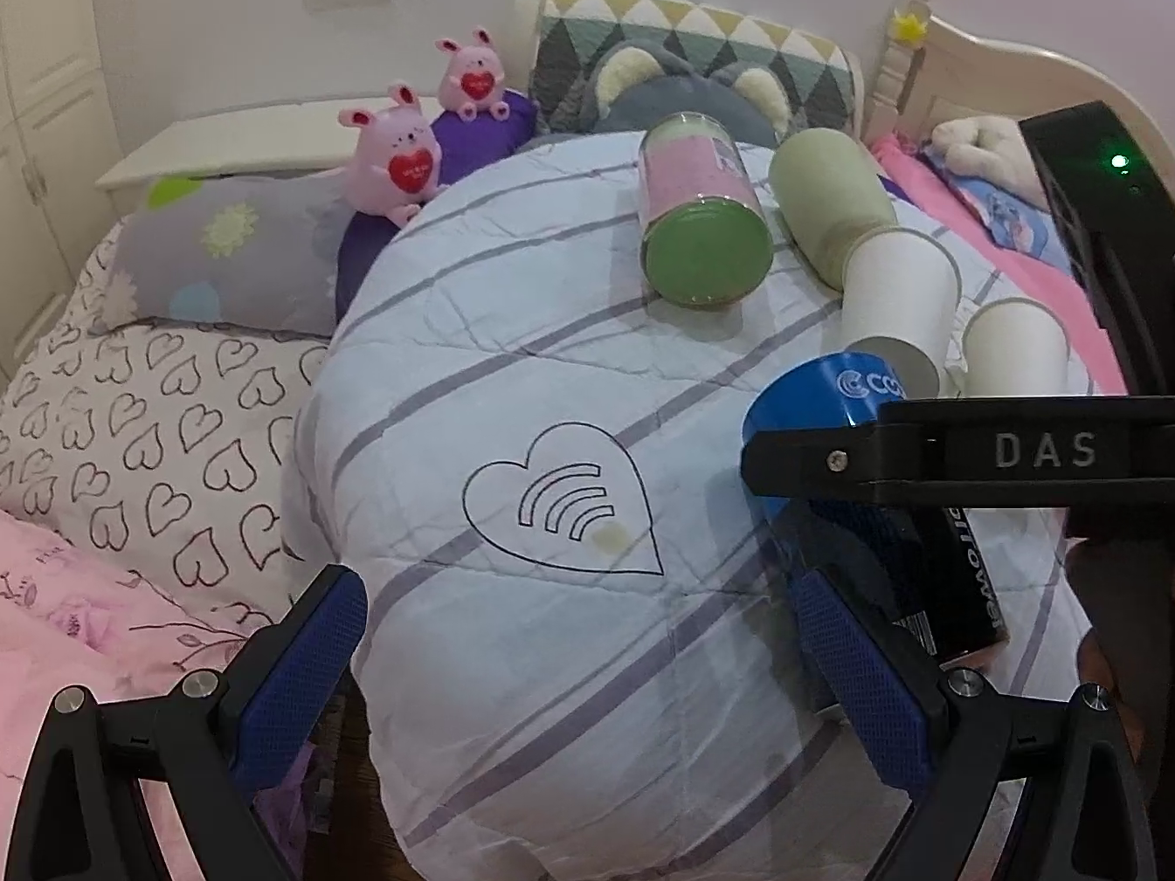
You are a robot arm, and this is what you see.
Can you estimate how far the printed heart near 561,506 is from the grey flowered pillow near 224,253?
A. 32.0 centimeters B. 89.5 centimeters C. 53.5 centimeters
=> B
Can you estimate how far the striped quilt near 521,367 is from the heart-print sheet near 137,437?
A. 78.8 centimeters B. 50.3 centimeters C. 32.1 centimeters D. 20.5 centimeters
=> A
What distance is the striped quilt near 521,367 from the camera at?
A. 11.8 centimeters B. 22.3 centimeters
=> B
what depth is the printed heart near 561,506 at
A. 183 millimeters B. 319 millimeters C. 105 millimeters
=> A
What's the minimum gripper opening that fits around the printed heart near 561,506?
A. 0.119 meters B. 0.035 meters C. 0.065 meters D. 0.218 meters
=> C
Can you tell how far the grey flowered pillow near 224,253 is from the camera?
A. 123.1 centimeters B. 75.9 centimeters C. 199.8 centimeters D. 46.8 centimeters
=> B
